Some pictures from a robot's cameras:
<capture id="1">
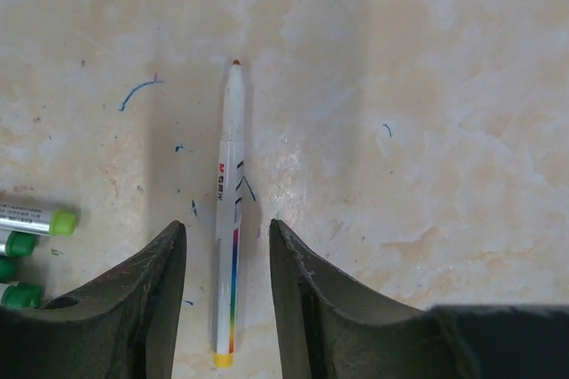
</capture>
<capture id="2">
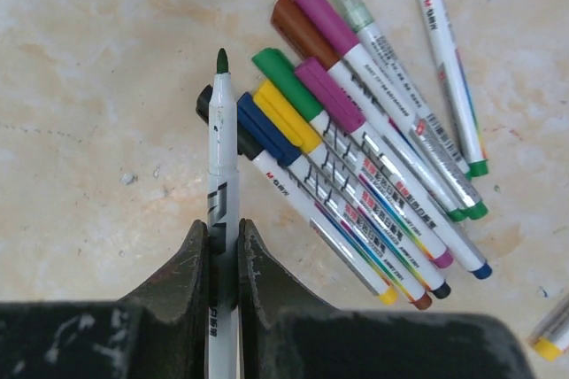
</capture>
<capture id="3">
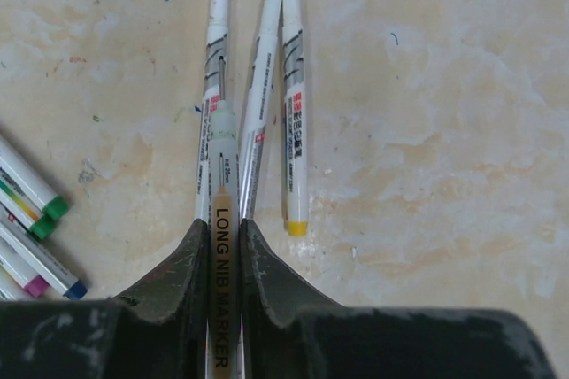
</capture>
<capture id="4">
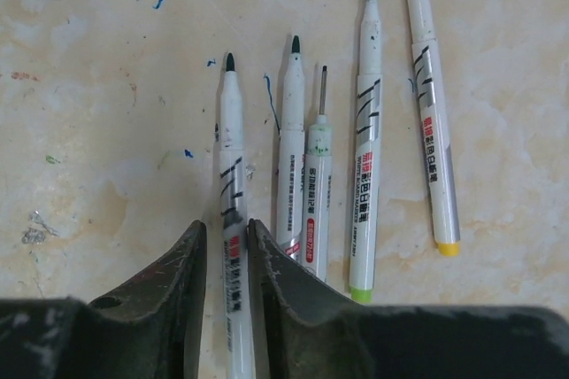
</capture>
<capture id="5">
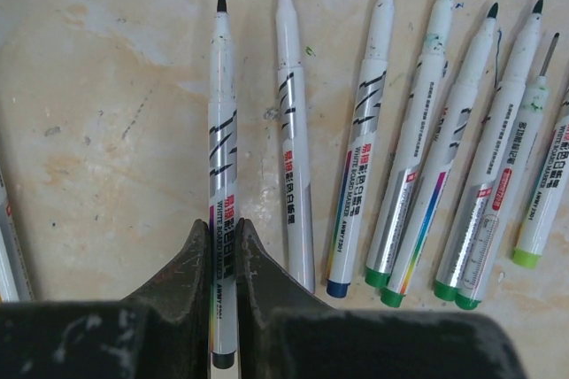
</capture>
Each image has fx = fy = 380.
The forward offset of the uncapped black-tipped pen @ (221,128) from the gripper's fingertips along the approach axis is 0.017 m.
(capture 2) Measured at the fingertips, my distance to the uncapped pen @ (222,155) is 0.030 m.
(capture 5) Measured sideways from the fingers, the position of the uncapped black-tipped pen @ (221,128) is 0.002 m to the left.
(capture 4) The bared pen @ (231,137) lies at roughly 0.150 m from the camera.
